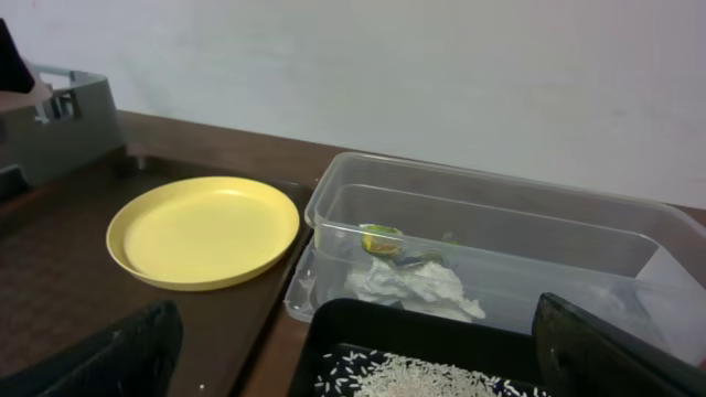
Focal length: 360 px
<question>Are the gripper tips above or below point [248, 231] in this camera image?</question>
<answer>below</answer>
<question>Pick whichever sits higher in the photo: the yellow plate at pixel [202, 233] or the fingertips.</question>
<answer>the yellow plate at pixel [202, 233]</answer>
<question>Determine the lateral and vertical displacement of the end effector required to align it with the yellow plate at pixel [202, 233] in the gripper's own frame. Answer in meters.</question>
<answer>0.158m left / 0.121m down</answer>
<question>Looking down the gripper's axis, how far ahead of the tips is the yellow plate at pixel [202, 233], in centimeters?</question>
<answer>25.5cm</answer>
